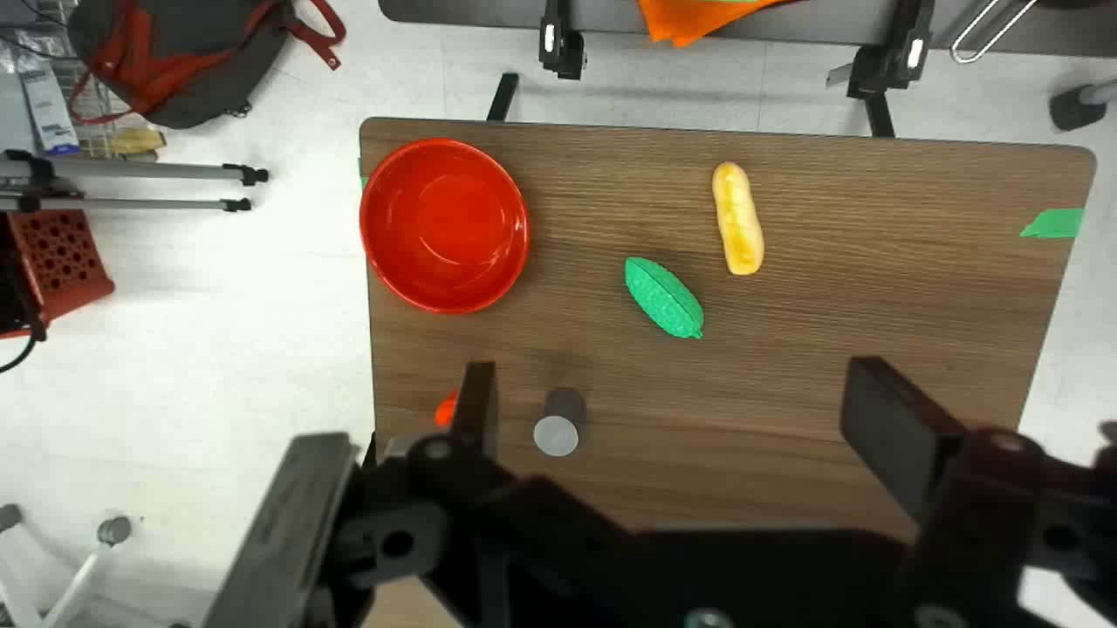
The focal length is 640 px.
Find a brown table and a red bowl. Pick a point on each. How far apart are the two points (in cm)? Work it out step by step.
Brown table: at (915, 289), depth ≈ 57.2 cm
Red bowl: at (445, 225), depth ≈ 62.8 cm
Offset across the image ≈ 43.5 cm
Depth offset = 62.8 - 57.2 = 5.6 cm
Total distance = √(offset across the image² + depth offset²) = √(43.5² + 5.6²) = 43.9 cm
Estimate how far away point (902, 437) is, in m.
0.136
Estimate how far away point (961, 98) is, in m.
1.107
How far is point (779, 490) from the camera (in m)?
0.660
